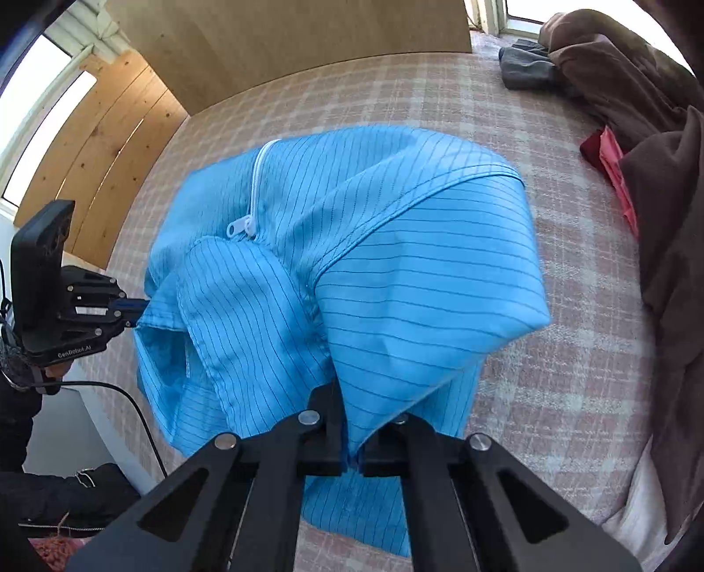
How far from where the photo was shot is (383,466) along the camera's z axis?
64mm

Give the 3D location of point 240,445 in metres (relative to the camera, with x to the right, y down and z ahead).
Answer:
(-0.032, 0.043, 0.063)

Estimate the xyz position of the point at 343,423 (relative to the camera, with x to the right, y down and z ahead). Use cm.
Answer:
(-0.3, 4.0, 7.7)

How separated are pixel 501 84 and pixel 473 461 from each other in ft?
0.989

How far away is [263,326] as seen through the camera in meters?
0.109

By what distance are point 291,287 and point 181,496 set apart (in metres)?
0.087

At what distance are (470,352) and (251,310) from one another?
87 millimetres

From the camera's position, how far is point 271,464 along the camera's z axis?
0.056 m

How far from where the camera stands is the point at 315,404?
3.33 inches

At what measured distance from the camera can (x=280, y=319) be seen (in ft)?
0.355

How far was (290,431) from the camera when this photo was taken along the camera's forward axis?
0.070m

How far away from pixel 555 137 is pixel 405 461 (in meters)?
0.244

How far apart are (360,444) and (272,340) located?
2.22 inches

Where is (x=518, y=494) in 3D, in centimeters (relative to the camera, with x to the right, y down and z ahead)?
(4.1, 5.0, 4.4)

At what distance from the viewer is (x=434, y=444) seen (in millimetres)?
65

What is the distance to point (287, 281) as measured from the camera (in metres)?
0.110

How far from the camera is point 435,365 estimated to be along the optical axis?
66mm
